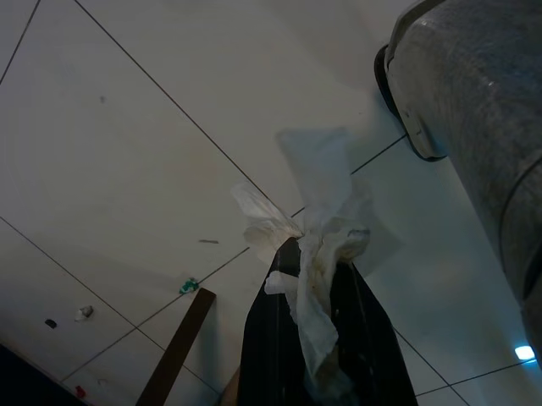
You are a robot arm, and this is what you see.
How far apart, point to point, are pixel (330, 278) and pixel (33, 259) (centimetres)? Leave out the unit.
103.2
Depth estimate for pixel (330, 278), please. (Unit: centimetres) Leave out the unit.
7.6
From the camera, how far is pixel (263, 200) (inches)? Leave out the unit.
4.9
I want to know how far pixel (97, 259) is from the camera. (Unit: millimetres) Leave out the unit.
829
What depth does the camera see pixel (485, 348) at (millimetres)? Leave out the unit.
819
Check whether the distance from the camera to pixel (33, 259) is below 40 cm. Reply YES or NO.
NO.
